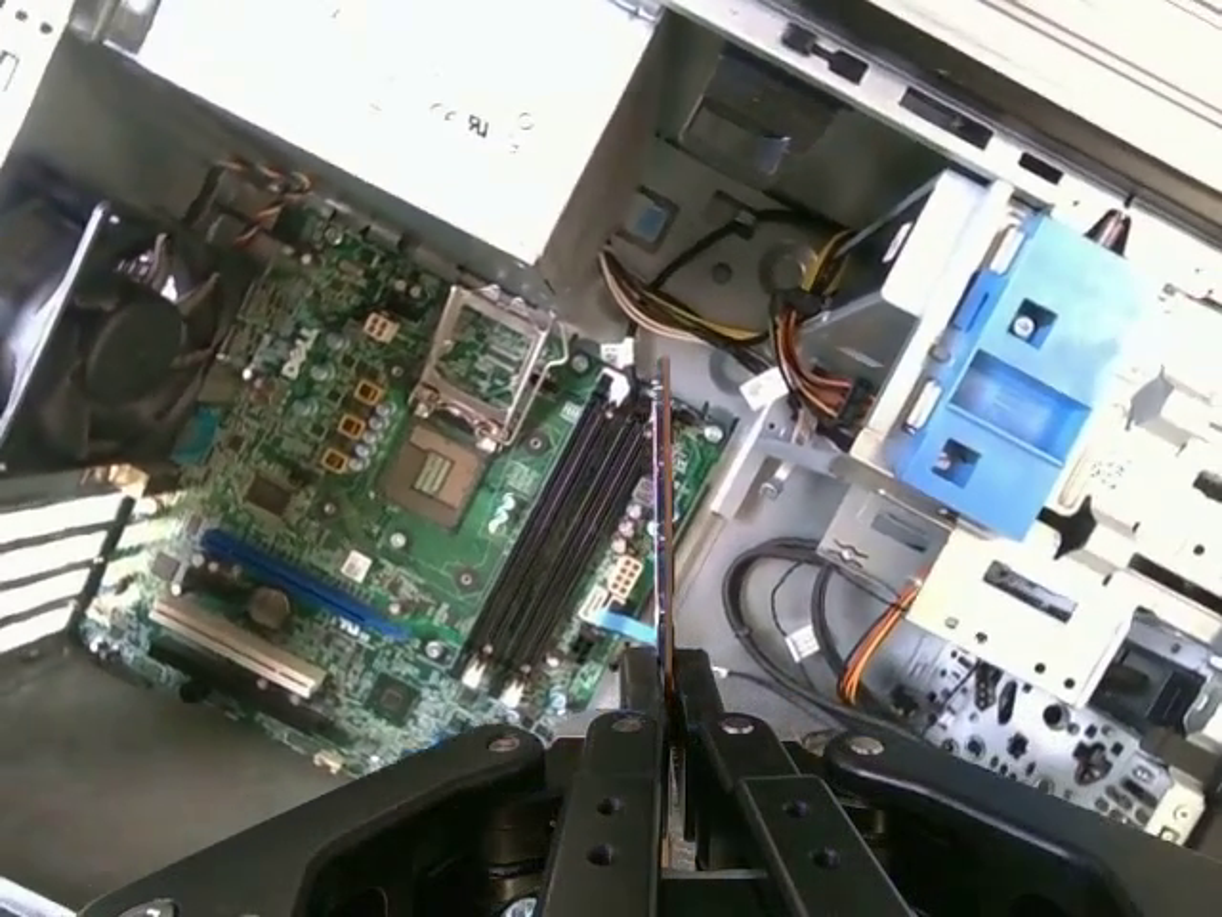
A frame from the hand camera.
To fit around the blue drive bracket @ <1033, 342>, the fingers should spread 4.5 centimeters.
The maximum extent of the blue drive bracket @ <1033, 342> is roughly 8.1 centimeters.
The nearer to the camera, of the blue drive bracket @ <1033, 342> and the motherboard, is the blue drive bracket.
